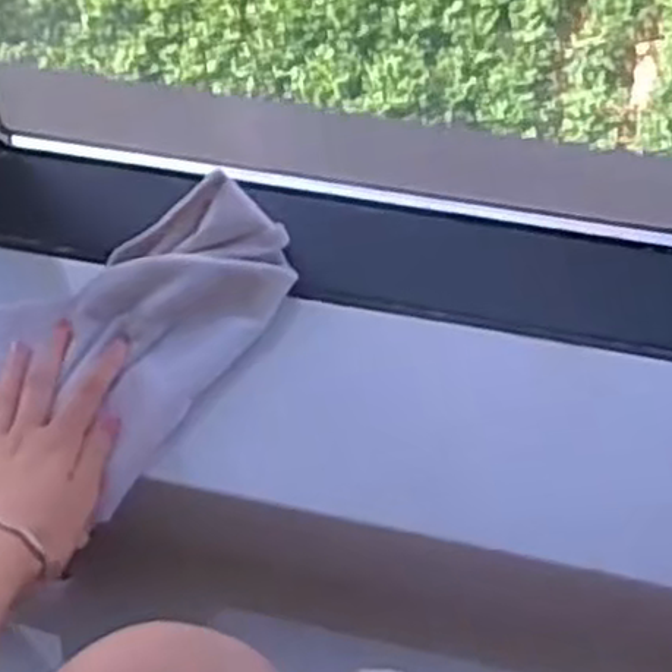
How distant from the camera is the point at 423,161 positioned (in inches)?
28.86

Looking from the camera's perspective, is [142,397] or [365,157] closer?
[142,397]

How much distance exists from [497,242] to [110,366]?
27.3 cm

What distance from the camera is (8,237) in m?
0.708

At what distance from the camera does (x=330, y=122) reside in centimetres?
72.7

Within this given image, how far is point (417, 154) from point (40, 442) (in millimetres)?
334

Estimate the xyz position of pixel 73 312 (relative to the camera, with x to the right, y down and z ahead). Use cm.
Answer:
(-16.5, -1.5, 64.0)

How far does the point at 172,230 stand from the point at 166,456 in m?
0.143

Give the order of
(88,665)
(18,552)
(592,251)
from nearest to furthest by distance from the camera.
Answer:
(88,665) < (18,552) < (592,251)

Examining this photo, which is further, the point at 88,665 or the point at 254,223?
the point at 254,223

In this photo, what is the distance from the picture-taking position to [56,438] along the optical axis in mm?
577

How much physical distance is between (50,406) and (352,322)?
19.9cm

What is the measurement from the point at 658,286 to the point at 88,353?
36.4 cm

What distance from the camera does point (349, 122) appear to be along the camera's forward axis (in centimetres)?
73.1

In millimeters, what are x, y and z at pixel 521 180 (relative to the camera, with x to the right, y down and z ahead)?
(132, -111, 738)

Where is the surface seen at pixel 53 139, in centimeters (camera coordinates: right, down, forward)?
(-20.3, -14.1, 72.5)

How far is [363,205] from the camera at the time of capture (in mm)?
703

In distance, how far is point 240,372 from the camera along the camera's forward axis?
2.127 feet

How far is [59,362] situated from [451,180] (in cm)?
29.8

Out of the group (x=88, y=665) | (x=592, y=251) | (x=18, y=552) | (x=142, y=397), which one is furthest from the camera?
(x=592, y=251)

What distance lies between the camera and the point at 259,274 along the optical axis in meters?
0.653

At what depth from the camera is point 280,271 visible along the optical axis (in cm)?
65.7

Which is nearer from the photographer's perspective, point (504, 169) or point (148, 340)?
point (148, 340)
